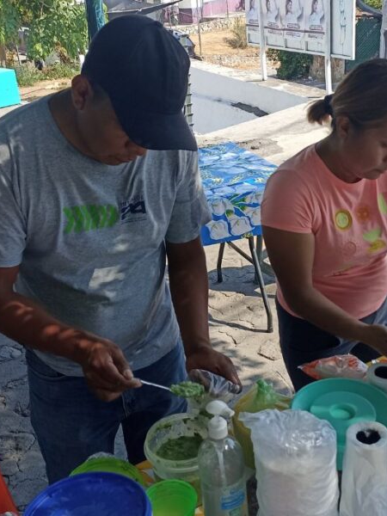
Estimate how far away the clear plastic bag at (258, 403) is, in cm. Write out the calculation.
Endpoints: (287, 388), (245, 463)
Physical size ≈ 18.6 cm
Size in the image = √((287 - 245)² + (463 - 388)²) = 86 px
Focal length ≈ 650 px
Distance = focal length × physical size / size in the image = 650 × 18.6 / 86 = 140.6 cm
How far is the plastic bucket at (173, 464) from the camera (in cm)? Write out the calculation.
Endpoints: (159, 420), (200, 496)
Physical size ≈ 19.1 cm
Size in the image = √((200 - 159)² + (496 - 420)²) = 86 px
Distance = focal length × physical size / size in the image = 650 × 19.1 / 86 = 144.4 cm
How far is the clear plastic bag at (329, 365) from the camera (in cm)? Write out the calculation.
Endpoints: (299, 367), (367, 366)
Physical size ≈ 17.5 cm
Size in the image = √((367 - 299)² + (367 - 366)²) = 68 px
Distance = focal length × physical size / size in the image = 650 × 17.5 / 68 = 167.3 cm
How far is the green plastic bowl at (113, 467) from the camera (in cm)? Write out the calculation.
Endpoints: (72, 471), (147, 482)
Physical size ≈ 16.3 cm
Size in the image = √((147 - 72)² + (482 - 471)²) = 76 px
Distance = focal length × physical size / size in the image = 650 × 16.3 / 76 = 139.4 cm
